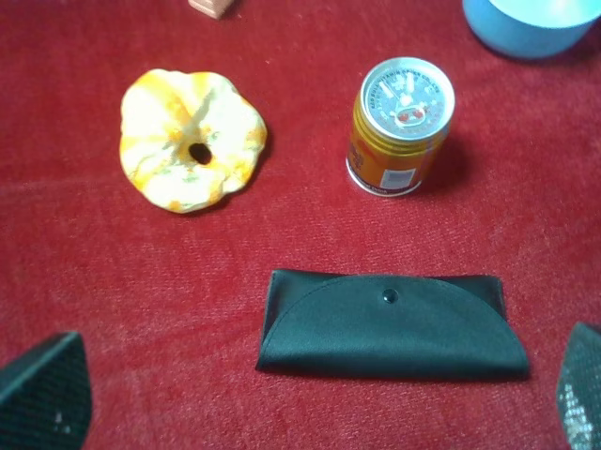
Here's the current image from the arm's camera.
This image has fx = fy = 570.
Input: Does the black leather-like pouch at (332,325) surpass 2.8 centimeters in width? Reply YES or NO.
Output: YES.
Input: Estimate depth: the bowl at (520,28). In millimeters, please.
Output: It's about 427 millimeters away.
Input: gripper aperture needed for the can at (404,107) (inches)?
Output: I'd put it at 2.3 inches.
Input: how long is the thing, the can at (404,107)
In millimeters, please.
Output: Somewhere around 101 millimeters.
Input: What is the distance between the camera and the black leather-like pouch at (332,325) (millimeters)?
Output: Looks like 363 millimeters.
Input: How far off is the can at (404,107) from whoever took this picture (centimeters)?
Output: The depth is 35.7 centimeters.
